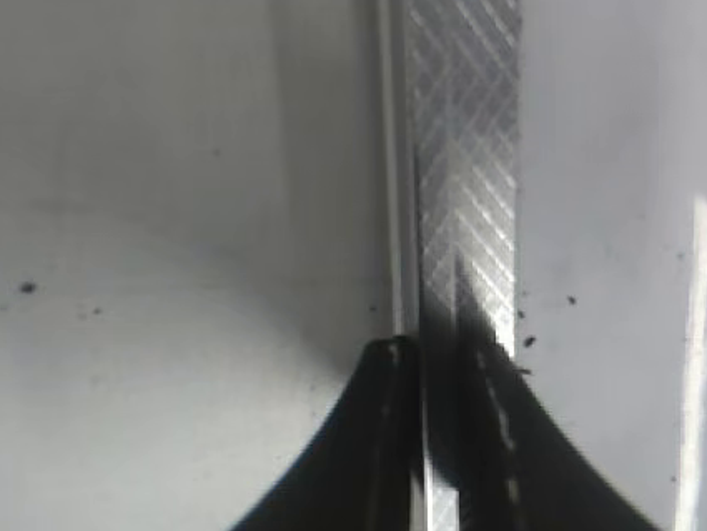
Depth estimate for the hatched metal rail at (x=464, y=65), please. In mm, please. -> 101 millimetres
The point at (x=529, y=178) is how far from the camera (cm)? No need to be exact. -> 12 centimetres
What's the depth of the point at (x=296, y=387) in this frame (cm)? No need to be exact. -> 13 centimetres
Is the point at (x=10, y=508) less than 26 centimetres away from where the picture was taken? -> yes
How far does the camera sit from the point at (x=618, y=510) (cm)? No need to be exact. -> 8 centimetres
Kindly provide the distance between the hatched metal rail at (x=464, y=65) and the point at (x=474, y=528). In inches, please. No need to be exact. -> 2 inches
